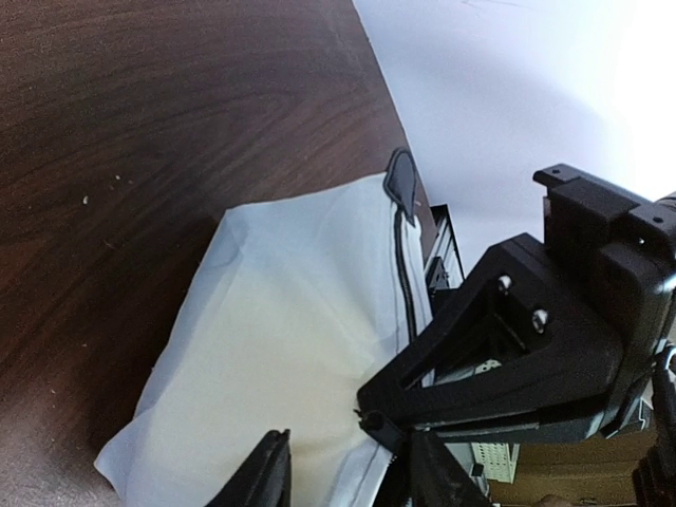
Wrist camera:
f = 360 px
Looking at this photo, what's the depth of the spot at column 457, row 392? Give it in centimetres. Roughly is fine. Answer: approximately 9 centimeters
Which has more distance from the camera: the spot at column 571, row 139 or the spot at column 184, row 175? Answer: the spot at column 571, row 139
need distance the spot at column 534, row 281 to the spot at column 571, row 139
Give it in centimetres. Roughly is fine. Answer: approximately 51 centimeters
